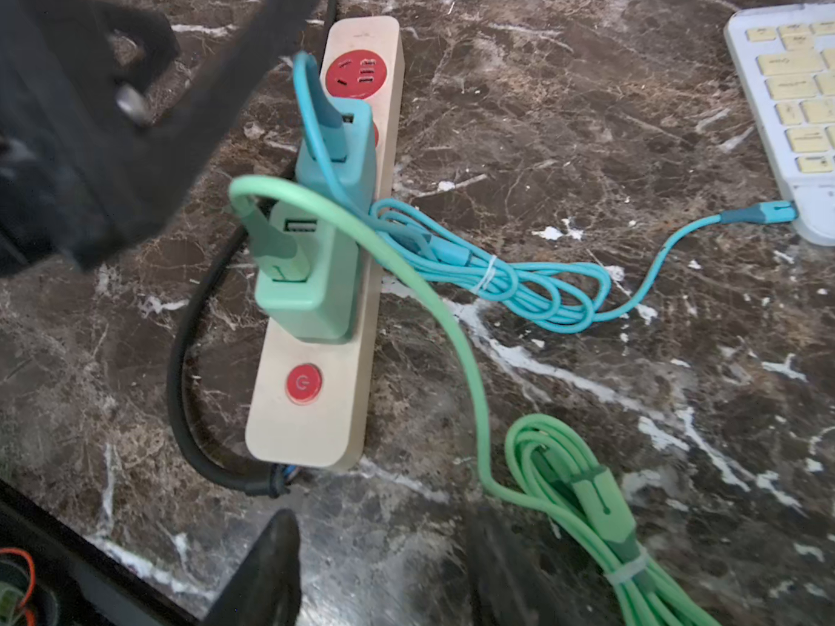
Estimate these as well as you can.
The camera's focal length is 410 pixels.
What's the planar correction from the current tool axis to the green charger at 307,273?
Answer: left 2.6 centimeters / up 3.3 centimeters
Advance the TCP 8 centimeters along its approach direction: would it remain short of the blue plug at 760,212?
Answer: yes
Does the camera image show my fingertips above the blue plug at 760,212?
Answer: no
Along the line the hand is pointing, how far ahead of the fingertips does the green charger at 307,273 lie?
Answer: about 6.1 centimeters
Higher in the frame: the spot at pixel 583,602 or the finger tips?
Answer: the finger tips
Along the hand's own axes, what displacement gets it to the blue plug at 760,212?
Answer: right 18.1 centimeters / up 3.4 centimeters / forward 13.1 centimeters
